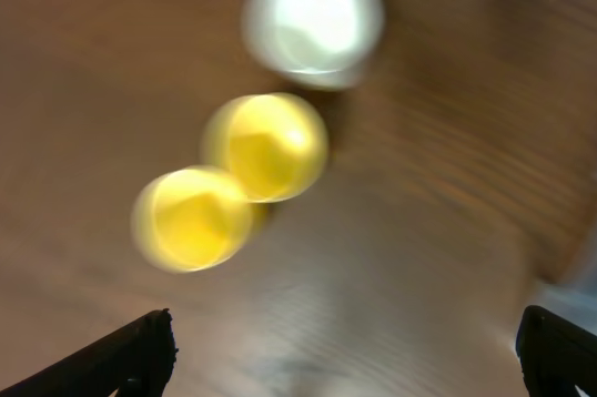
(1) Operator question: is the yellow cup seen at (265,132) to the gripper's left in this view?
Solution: Yes
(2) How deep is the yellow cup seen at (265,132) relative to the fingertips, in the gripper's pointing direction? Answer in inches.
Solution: The yellow cup seen at (265,132): 8.5 inches.
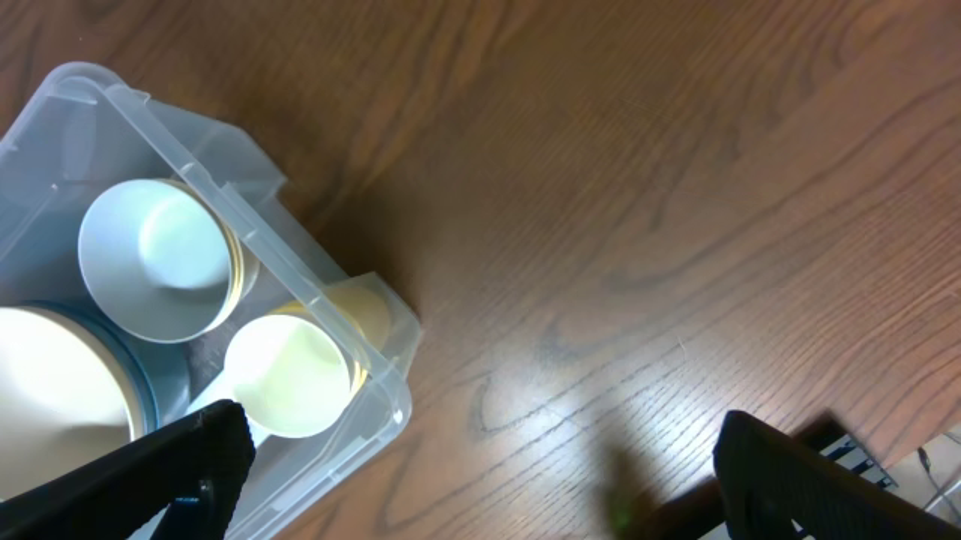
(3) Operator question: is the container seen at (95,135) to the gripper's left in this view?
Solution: Yes
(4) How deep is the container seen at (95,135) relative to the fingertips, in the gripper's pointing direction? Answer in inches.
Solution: The container seen at (95,135): 9.6 inches.
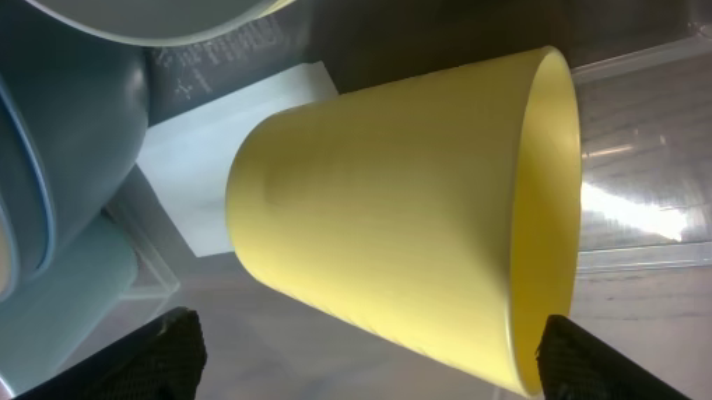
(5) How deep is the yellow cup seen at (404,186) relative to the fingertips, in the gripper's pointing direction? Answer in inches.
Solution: The yellow cup seen at (404,186): 0.4 inches.
